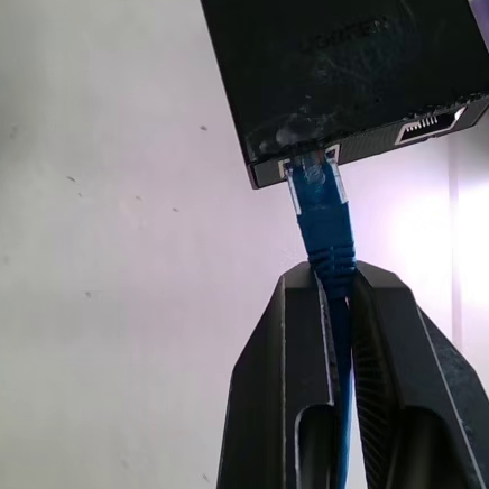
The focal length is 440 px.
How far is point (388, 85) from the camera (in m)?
0.089
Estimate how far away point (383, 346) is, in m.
0.067
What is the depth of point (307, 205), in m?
0.092
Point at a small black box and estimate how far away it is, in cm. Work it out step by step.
Pixel: (369, 65)
Edges: (225, 89), (474, 17)
Span in pixels = √((474 - 225)² + (89 - 17)²) = 259 px
Physical span ≈ 5.3 cm
Distance = focal length × physical span / span in pixels = 440 × 5.3 / 259 = 9.0 cm
